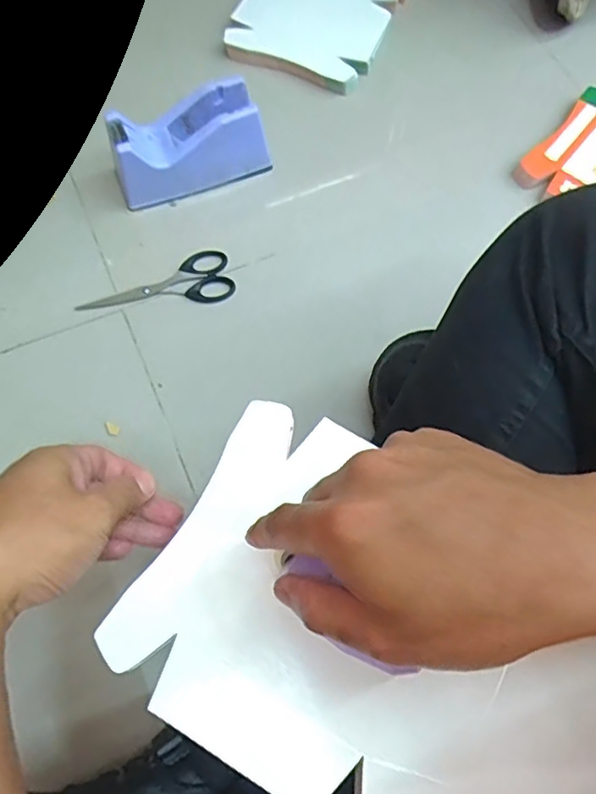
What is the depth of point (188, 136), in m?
0.576
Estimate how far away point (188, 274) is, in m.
0.585
